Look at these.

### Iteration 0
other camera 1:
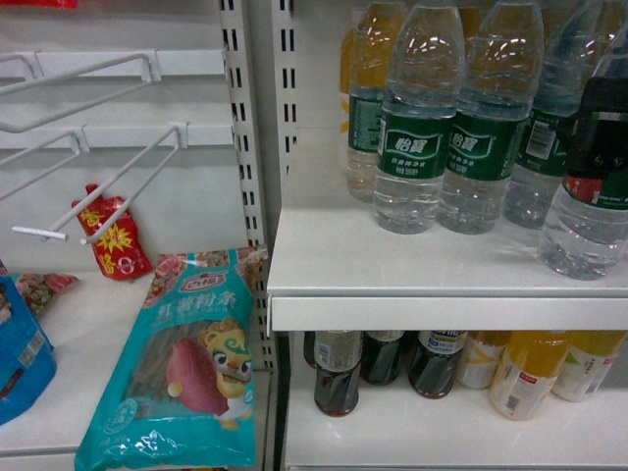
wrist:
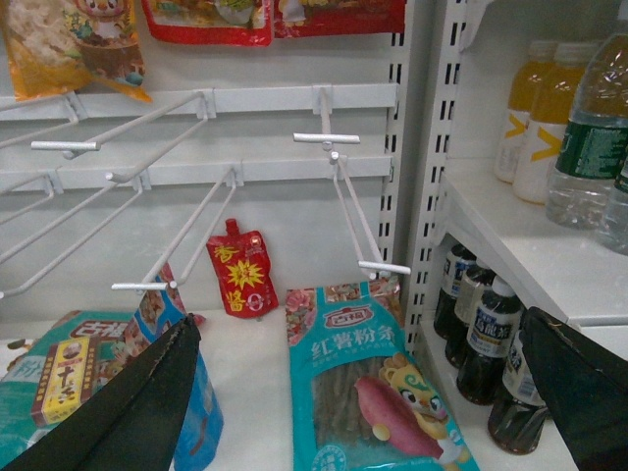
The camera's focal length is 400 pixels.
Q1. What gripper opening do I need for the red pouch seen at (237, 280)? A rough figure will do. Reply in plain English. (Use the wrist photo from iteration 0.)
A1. Just about 9 centimetres.


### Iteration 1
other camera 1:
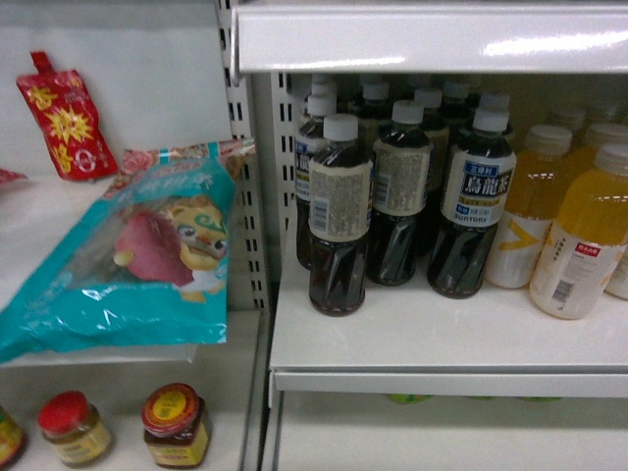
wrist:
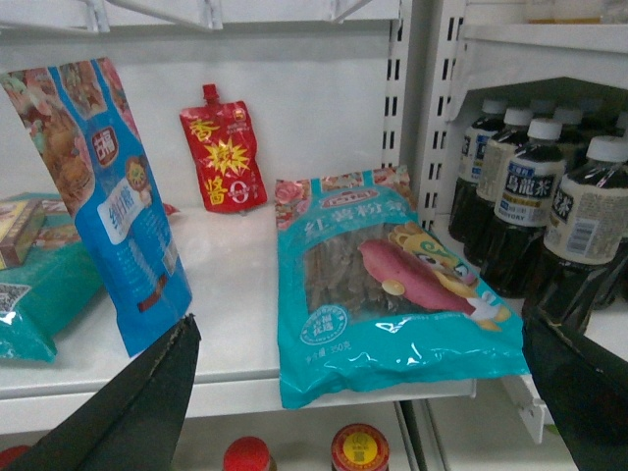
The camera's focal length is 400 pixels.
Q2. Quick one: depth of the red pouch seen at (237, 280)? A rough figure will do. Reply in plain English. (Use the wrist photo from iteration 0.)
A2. Roughly 66 centimetres.

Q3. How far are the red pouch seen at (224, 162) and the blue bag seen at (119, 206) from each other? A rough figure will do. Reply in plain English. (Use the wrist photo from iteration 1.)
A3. approx 27 centimetres

